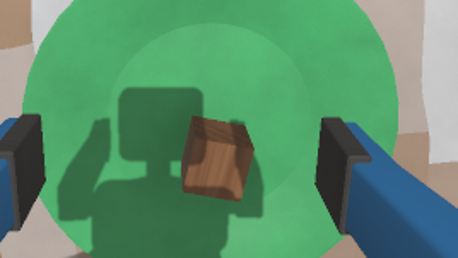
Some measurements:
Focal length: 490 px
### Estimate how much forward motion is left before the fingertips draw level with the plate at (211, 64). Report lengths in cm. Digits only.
18.7

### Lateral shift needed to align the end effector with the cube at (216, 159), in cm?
2.0 right

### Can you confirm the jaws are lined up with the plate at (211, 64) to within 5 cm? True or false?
True

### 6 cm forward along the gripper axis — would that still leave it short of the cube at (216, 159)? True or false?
True

